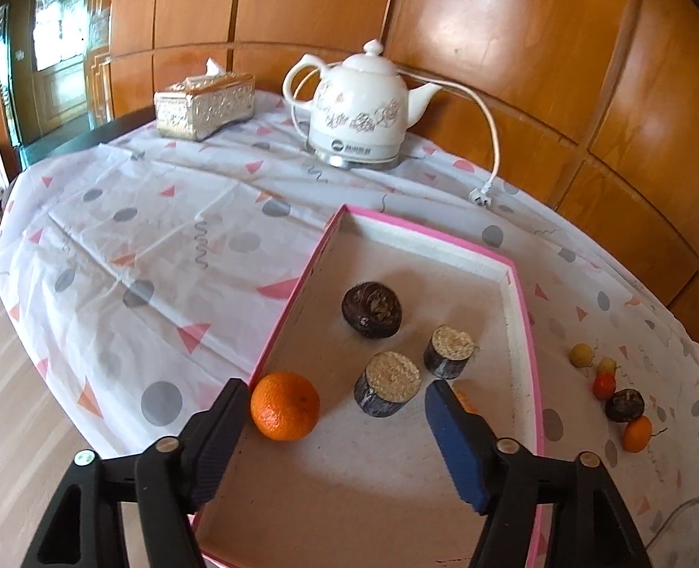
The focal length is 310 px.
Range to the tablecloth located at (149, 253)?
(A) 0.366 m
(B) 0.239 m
(B) 0.239 m
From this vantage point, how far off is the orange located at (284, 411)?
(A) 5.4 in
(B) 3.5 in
(A) 5.4 in
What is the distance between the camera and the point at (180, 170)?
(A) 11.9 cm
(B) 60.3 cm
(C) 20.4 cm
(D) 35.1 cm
(D) 35.1 cm
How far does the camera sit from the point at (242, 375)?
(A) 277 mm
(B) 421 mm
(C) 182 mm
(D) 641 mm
(C) 182 mm
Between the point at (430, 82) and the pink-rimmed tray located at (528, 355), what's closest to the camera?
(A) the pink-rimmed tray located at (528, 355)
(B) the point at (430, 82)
(A) the pink-rimmed tray located at (528, 355)
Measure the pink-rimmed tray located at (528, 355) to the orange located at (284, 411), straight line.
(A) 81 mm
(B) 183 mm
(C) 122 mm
(B) 183 mm
